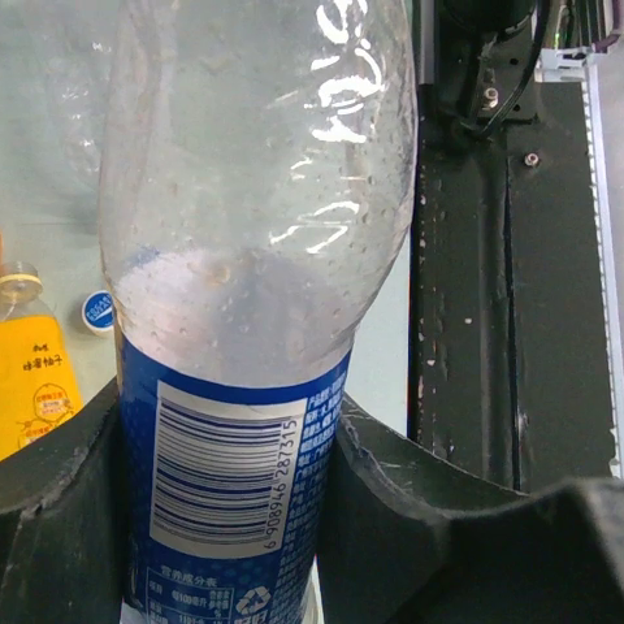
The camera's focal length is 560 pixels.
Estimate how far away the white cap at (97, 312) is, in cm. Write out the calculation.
True size ~ 2.8 cm
Opposite edges: (97, 291), (97, 333)
Size in the image = 333 - 291 = 42 px
Depth = focal length * true size / size in the image = 560 * 2.8 / 42 = 37.3 cm
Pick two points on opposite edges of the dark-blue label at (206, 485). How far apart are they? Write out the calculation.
True size ~ 3.4 cm
Opposite edges: (130, 480), (322, 495)
Size in the image = sqrt((322 - 130)**2 + (495 - 480)**2) = 193 px
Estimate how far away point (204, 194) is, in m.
0.074
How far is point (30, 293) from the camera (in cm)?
36.9
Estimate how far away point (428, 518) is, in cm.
5.0
